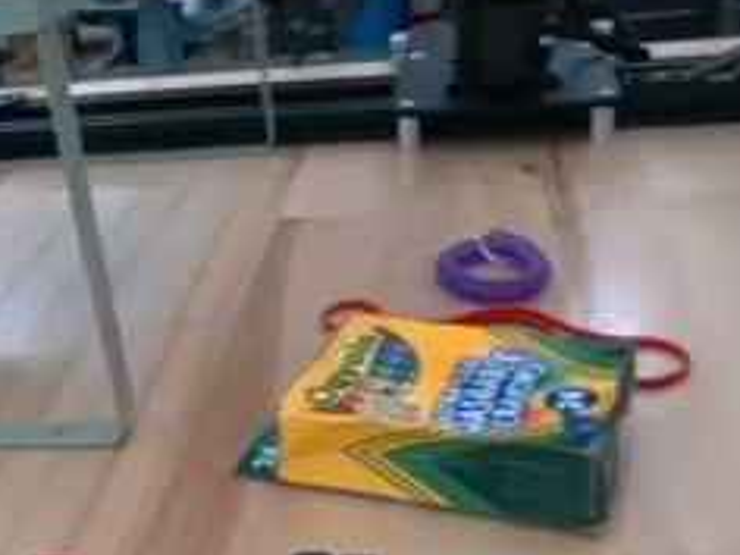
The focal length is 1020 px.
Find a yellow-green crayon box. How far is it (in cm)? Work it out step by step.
Pixel: (443, 415)
Edges: (293, 385), (618, 437)
Apparent size = √((618 - 293)² + (437 - 385)²) = 329 px
True size ≈ 10.0 cm
Depth = focal length × true size / apparent size = 1020 × 10.0 / 329 = 31.0 cm
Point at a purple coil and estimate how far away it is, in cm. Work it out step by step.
Pixel: (490, 261)
Edges: (437, 268), (550, 268)
Apparent size = 550 - 437 = 113 px
True size ≈ 4.6 cm
Depth = focal length × true size / apparent size = 1020 × 4.6 / 113 = 41.5 cm
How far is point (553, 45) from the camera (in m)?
0.61
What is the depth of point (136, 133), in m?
0.63
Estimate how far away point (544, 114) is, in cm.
56.8
